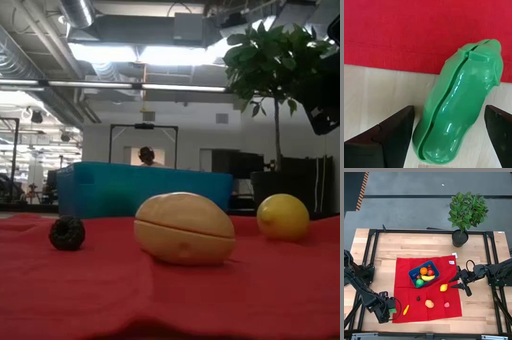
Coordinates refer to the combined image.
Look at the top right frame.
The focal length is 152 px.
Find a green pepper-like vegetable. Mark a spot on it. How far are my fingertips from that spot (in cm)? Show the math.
Where the fingertips would meet: at (445, 112), depth: about 11.0 cm
Green pepper-like vegetable: at (460, 101), depth: about 8.0 cm
Ahead = object depth - fingertip depth = 8.0 - 11.0 = -3.0 cm
Right of the fingertips: about 0.5 cm
Down from the fingertips: about -1.1 cm
Straight-line distance = sqrt(ahead^2 + right^2 + down^2) = sqrt((-3.0)^2 + 0.5^2 + (-1.1)^2) = 3.2 cm
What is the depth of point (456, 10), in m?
0.094
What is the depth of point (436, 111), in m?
0.083
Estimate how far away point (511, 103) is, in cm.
11.2
